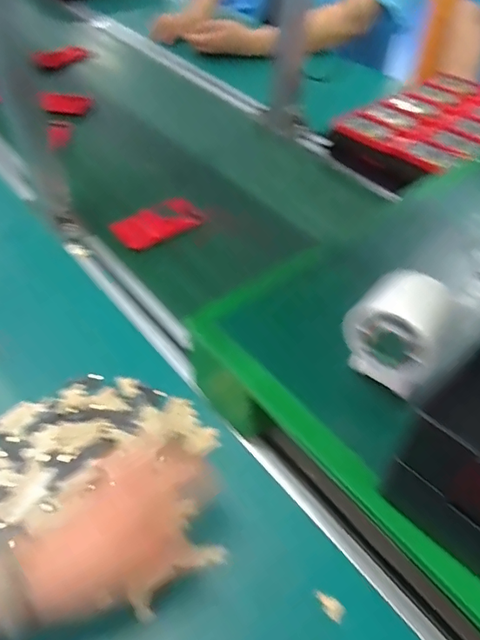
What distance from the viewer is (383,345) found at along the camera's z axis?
36.6cm

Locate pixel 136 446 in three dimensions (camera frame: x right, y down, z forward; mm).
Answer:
(-102, 124, 494)

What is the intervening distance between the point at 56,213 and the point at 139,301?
0.556ft

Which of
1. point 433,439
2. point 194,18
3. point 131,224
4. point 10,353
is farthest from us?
point 194,18

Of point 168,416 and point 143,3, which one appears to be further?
point 143,3

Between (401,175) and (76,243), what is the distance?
0.499m

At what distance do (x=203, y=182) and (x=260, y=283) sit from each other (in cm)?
83.3

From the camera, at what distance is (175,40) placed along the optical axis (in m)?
1.120

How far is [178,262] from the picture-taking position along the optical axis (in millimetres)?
760

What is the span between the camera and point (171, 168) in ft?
3.883

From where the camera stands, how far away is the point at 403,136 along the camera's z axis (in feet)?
2.550

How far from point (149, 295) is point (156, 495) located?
14.26 inches

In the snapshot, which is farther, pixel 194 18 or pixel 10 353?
pixel 194 18

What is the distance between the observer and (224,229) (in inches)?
29.62

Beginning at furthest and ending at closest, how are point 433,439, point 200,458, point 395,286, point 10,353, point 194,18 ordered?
point 194,18, point 10,353, point 200,458, point 433,439, point 395,286

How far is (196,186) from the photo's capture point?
1248mm

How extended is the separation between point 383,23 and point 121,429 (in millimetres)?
1100

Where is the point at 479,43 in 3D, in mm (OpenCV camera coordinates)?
(473, -547, 994)

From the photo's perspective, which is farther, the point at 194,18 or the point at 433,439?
the point at 194,18

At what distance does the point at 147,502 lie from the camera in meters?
0.463

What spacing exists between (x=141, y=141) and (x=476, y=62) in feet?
2.322

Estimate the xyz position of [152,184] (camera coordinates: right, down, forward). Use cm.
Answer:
(-20.6, -31.8, 118.3)

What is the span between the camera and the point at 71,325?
92.2cm
